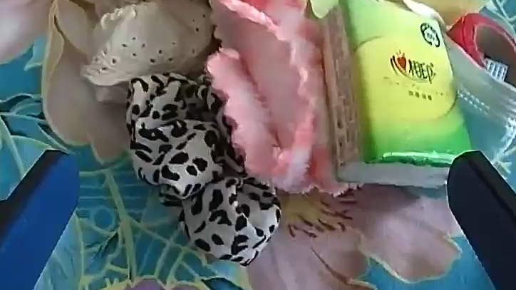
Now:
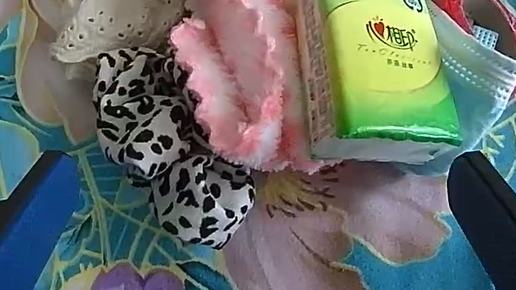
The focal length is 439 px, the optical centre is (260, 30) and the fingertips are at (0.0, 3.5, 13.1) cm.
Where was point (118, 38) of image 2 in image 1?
[150, 63]
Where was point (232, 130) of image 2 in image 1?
[266, 154]
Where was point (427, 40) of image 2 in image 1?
[444, 74]
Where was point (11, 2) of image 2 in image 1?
[37, 22]
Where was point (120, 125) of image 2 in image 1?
[153, 147]
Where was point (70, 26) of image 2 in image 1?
[103, 50]
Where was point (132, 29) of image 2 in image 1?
[163, 55]
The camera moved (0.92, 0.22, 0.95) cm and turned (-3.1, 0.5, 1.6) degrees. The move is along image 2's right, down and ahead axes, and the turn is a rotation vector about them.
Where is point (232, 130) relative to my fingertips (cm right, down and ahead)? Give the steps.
Match in image 1: (266, 154)
Lens distortion: small
Corrected for the turn = (266, 154) rotated by (3.1, -0.5, -1.6) degrees = (265, 129)
Shift in x = 265 - 232 = 33 px
Pixels from centre = 265 - 260 = 5 px
Depth = (focal length * move right - pixels from centre * move ahead) / shift = (439 * 0.92 - 5 * 0.95) / 33 = (403.88 - 4.75) / 33 = 399.13 / 33 = 12.1 cm
Right of the camera = (x - centre x) * depth / focal length = (232 - 260) * 12.1 / 439 = -0.8 cm
Down from the camera = (y - centre y) * depth / focal length = (130 - 30) * 12.1 / 439 = 2.8 cm
From the fingertips = (right, down, depth) - fingertips = (-0.8, 2.8, 12.1) - (0.0, 3.5, 13.1) = (-0.8, -0.7, -1.0) cm
Between the fingers? yes
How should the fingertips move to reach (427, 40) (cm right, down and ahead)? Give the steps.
Match in image 1: (444, 74)
Lens distortion: too large to triangulate
Estimated depth ~ 13.8 cm
Right of the camera ~ 5.6 cm
Down from the camera ~ 0.3 cm
From the fingertips = (right, down, depth) - fingertips = (5.6, 0.3, 13.8) - (0.0, 3.5, 13.1) = (5.6, -3.2, 0.7) cm
Between the fingers? no
